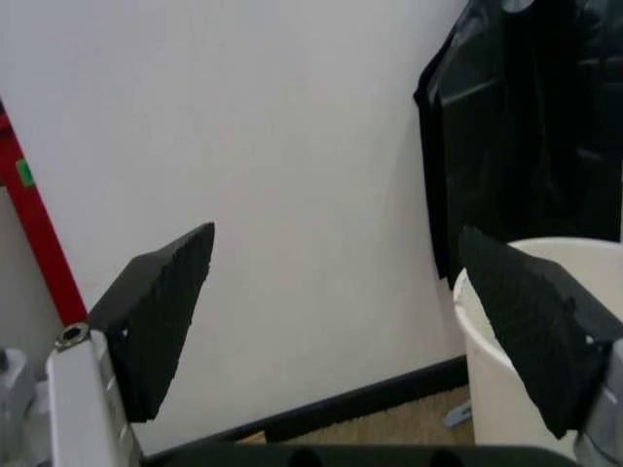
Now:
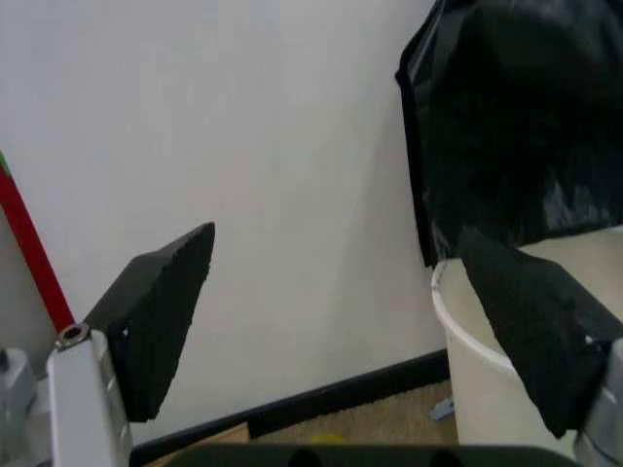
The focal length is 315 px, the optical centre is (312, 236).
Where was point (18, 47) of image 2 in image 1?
[49, 64]
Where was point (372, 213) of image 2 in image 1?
[389, 227]
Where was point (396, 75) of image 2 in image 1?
[415, 94]
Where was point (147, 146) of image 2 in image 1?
[172, 160]
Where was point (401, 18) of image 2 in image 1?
[420, 41]
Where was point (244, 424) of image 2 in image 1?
[261, 433]
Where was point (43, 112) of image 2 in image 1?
[71, 127]
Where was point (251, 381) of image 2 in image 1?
[268, 390]
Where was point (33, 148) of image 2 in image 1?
[60, 161]
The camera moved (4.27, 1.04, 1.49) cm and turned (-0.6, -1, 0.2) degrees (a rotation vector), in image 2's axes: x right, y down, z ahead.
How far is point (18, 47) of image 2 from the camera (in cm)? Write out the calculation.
Same point in image 1: (49, 64)
Lens distortion: small, but non-square pixels can throw off triangulation
Depth ≈ 44.2 cm
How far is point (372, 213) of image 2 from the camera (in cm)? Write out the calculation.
Same point in image 1: (389, 227)
Lens distortion: small
Without the rotation = (389, 227) rotated by (0.6, 1, -0.2) degrees = (395, 223)
Disparity in x = 395 − 372 = 23 px
Pixels from centre = 395 − 312 = 83 px
Depth = (focal length × move right − pixels from centre × move ahead) ÷ disparity = (315 × 4.27 − 83 × 1.49) ÷ 23 = (1345.05 − 123.67) ÷ 23 = 1221.38 ÷ 23 = 53.1 cm
